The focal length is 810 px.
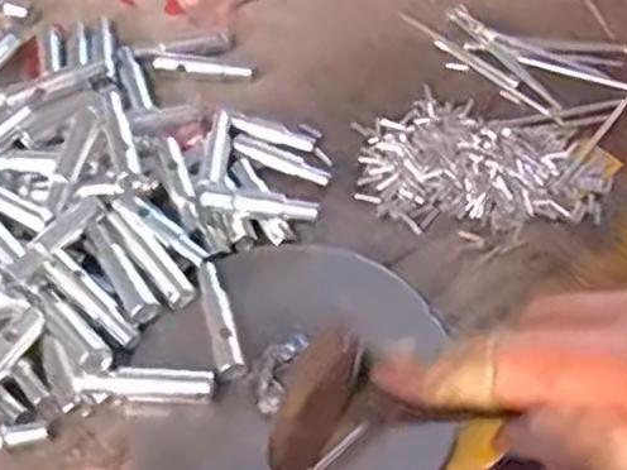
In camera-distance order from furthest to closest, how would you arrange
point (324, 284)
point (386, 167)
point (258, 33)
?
1. point (258, 33)
2. point (386, 167)
3. point (324, 284)

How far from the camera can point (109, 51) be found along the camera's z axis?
1.418 ft

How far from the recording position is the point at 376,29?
1.504 ft

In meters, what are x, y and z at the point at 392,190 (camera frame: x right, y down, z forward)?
(0.038, -0.021, 0.385)

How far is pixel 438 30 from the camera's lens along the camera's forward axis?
1.507 ft

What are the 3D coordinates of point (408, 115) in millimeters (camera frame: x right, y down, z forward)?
(49, -61, 415)

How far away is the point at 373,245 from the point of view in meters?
0.370

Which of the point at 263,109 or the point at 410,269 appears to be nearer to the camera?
the point at 410,269

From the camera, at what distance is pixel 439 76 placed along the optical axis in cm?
43.9

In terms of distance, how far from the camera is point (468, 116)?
0.410 meters

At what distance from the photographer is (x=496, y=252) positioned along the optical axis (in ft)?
1.210

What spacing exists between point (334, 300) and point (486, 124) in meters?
0.127

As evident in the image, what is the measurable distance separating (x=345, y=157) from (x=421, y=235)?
5.9 centimetres

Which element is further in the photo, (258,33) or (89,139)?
(258,33)

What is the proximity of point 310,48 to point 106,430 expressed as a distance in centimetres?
23.7

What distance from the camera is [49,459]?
30.9 centimetres

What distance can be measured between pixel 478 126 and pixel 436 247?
2.86 inches

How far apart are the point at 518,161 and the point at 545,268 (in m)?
0.055

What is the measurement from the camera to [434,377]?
23.6 centimetres

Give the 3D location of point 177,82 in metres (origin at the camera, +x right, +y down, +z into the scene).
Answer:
(-0.071, -0.080, 0.429)

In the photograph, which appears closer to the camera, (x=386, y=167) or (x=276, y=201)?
(x=276, y=201)

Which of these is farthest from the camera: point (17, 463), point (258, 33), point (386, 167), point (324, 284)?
point (258, 33)

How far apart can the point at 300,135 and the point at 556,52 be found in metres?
0.160
